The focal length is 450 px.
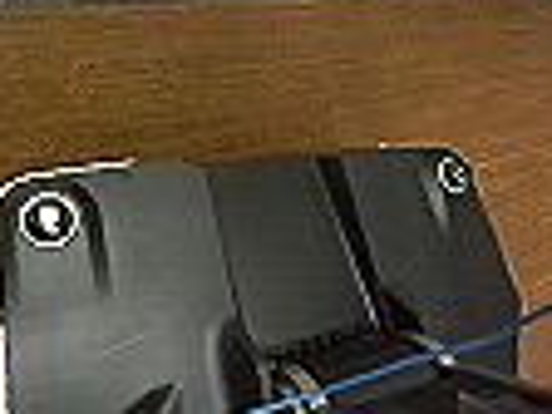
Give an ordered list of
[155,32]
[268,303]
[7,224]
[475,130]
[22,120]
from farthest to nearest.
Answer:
[475,130]
[155,32]
[22,120]
[268,303]
[7,224]

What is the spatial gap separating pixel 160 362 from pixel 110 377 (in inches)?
1.86

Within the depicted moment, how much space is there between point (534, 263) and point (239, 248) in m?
0.812

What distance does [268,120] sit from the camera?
848 millimetres

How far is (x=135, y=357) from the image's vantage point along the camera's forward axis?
1.391 ft

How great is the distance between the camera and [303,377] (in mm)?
408

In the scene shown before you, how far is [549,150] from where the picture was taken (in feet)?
3.650

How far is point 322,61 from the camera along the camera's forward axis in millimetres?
942

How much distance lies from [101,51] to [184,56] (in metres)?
0.149

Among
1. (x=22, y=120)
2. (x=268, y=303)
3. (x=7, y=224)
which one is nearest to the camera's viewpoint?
(x=7, y=224)

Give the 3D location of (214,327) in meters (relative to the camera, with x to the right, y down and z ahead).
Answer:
(-0.064, 0.125, 0.458)

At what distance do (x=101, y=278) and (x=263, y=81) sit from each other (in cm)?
55.6

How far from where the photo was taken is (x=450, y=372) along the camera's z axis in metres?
0.439

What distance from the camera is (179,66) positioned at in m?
0.818

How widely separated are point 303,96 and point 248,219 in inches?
16.36

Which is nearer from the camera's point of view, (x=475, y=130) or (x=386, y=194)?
(x=386, y=194)

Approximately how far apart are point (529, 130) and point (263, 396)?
97.5cm

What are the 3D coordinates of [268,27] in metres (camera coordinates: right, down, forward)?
(-0.016, -0.367, 0.919)

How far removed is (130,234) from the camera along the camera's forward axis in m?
0.459

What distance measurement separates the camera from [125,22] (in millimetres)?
808

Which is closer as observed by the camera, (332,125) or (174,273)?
(174,273)

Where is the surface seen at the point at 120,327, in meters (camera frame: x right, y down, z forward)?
(-0.153, 0.119, 0.428)

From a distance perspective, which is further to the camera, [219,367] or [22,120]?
[22,120]
